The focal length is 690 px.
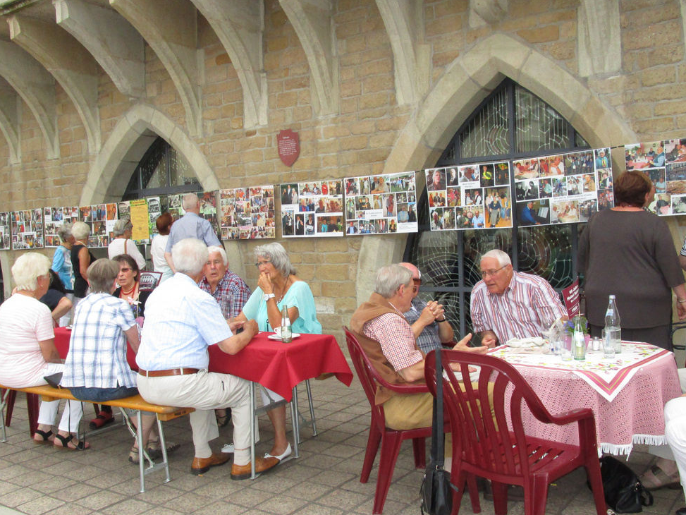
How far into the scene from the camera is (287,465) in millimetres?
4416

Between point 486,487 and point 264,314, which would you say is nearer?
point 486,487

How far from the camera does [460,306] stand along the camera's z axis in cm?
722

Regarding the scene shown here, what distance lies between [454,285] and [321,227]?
5.05 ft

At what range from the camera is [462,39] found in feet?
21.7

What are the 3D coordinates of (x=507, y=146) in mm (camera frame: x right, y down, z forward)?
(1598, -1084, 6856)

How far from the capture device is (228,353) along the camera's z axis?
4.04m

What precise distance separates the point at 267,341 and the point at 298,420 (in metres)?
0.80

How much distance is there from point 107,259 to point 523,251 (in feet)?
13.2

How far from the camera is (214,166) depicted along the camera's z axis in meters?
8.48

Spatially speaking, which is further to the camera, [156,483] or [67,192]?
[67,192]

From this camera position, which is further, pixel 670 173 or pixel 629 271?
pixel 670 173

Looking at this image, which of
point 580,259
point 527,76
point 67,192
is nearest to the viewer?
point 580,259

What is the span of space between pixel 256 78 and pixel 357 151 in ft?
5.26

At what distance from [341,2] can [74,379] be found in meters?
4.91

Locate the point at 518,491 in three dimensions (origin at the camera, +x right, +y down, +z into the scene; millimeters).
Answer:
(952, 1272, 3822)

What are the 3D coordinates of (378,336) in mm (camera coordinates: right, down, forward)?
(182, 415, 3645)

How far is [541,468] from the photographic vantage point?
115 inches

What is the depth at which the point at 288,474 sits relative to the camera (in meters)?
4.25

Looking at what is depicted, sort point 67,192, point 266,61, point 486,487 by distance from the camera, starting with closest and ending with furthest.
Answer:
1. point 486,487
2. point 266,61
3. point 67,192

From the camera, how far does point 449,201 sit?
672cm

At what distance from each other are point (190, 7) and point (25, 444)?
221 inches

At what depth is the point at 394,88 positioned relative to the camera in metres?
7.02
